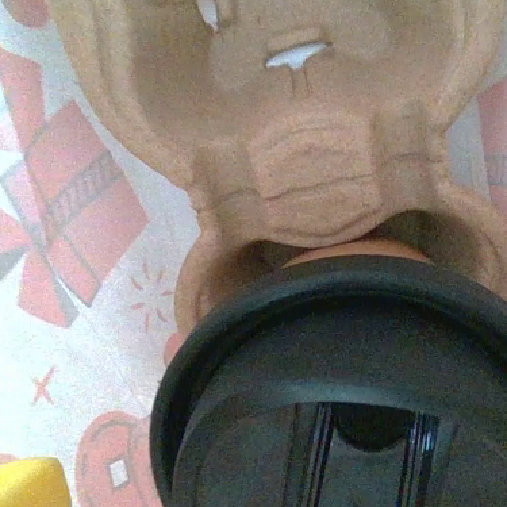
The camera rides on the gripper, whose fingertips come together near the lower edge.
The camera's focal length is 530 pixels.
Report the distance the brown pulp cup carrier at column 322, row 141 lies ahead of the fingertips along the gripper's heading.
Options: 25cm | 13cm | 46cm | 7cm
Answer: 7cm
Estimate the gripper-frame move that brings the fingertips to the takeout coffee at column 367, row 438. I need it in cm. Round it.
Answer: 1cm right, 0cm up and 1cm forward
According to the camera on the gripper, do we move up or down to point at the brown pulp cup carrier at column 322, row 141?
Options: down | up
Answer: up
